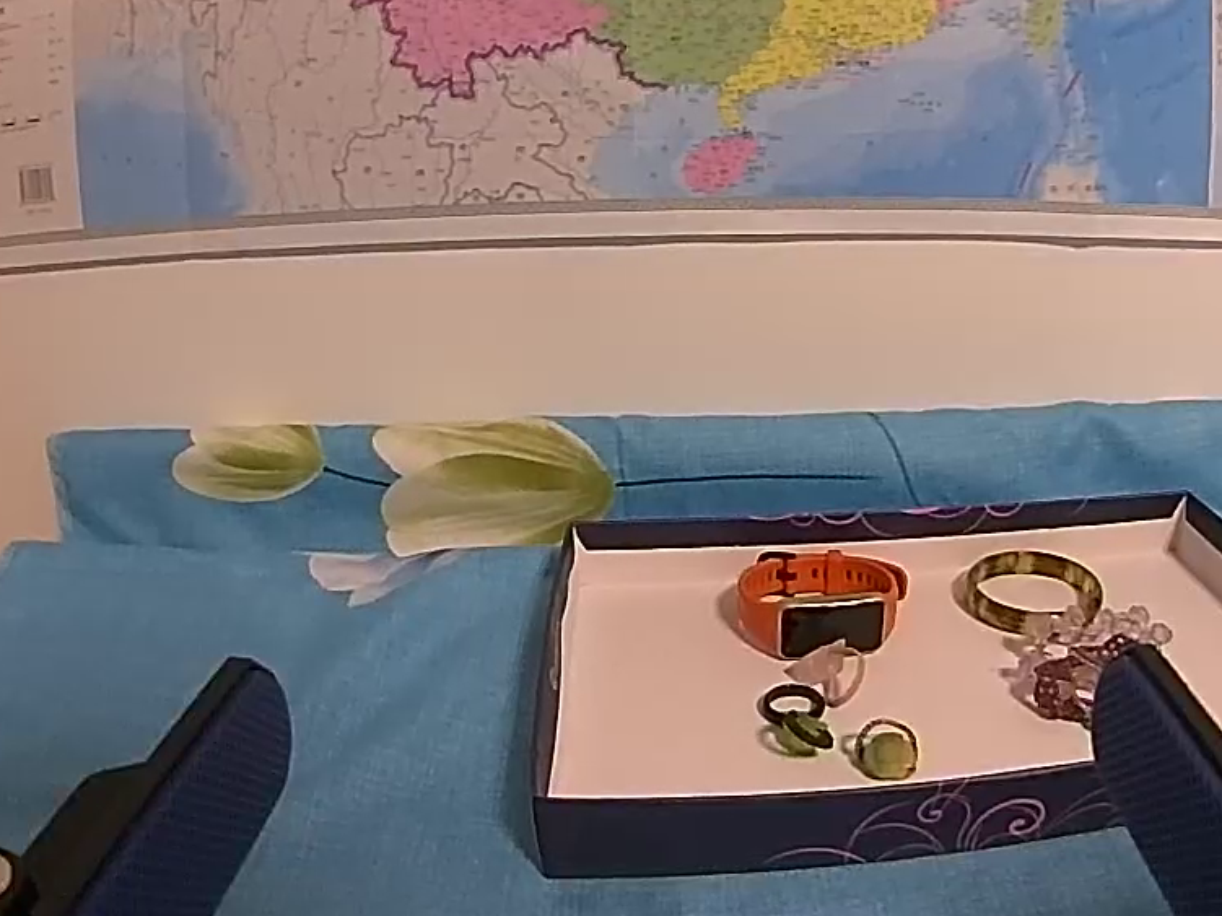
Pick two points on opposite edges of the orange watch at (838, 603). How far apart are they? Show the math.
Physical span ≈ 6.3 cm
Edge pixels: (738, 607), (899, 602)
Span in pixels = sqrt((899 - 738)^2 + (607 - 602)^2) = 161 px
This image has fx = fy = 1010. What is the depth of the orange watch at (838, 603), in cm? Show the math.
Depth = focal length * physical span / span in pixels = 1010 * 6.3 / 161 = 39.5 cm
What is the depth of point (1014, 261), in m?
0.51
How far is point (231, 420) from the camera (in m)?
0.52
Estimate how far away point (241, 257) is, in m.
0.50
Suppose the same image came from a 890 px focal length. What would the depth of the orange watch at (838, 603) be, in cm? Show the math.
Depth = focal length * physical span / span in pixels = 890 * 6.3 / 161 = 34.8 cm
